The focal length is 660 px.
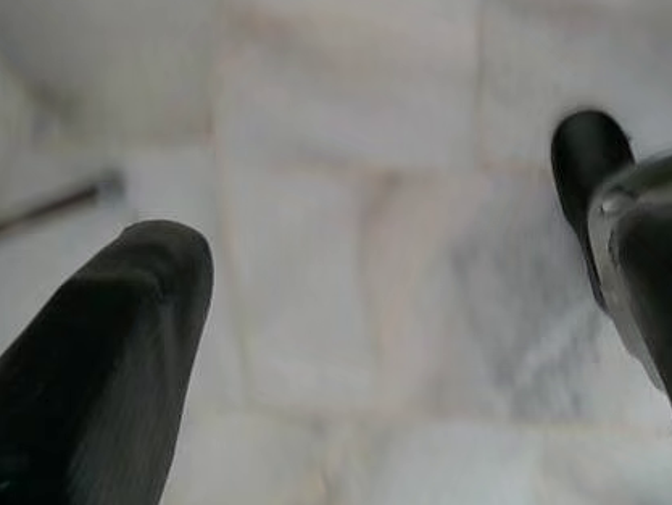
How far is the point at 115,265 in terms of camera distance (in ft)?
0.269

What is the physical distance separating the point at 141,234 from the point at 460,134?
548mm

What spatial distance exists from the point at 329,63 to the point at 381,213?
0.154 metres

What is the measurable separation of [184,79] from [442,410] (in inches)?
16.85

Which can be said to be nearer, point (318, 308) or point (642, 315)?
point (642, 315)

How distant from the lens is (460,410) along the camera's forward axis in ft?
2.163

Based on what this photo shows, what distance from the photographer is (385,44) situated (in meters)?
0.609

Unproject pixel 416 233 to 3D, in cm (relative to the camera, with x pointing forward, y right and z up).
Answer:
(63.9, 8.0, 1.9)

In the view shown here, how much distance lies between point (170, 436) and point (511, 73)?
560 mm

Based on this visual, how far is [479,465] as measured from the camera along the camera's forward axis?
0.665 m

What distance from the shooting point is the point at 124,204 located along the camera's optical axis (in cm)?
73.5

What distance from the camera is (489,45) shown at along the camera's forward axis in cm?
58.5

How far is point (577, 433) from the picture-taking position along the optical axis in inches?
25.08

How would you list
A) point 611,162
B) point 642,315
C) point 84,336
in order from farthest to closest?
1. point 611,162
2. point 642,315
3. point 84,336

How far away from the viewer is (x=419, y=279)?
0.648 m

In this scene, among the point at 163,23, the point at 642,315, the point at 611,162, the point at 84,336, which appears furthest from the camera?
the point at 163,23

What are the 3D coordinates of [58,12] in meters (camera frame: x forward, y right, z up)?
(0.739, -0.311, 0.271)

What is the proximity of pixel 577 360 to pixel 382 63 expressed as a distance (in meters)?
0.340

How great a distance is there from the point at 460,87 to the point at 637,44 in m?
0.161

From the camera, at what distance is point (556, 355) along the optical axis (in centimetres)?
62.7

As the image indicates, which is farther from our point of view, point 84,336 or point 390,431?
point 390,431

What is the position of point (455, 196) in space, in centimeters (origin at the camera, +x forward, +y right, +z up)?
(62.2, 11.5, 5.4)

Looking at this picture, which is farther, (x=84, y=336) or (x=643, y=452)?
(x=643, y=452)
